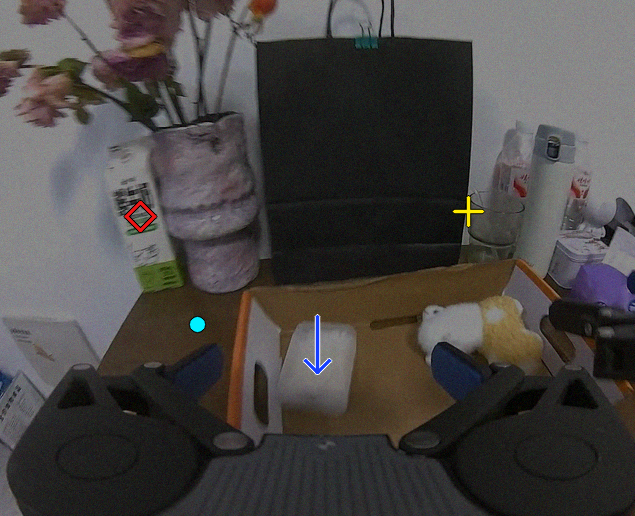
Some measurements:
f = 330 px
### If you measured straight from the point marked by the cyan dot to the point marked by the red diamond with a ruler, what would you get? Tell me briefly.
Roughly 17.3cm.

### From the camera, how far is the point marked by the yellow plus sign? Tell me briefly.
Approximately 44.2cm.

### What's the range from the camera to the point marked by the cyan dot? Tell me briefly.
Roughly 40.5cm.

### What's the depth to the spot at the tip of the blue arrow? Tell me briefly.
About 28.4cm.

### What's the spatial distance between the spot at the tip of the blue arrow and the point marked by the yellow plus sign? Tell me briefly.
It's about 32.1cm.

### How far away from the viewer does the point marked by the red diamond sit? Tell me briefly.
Close to 41.4cm.

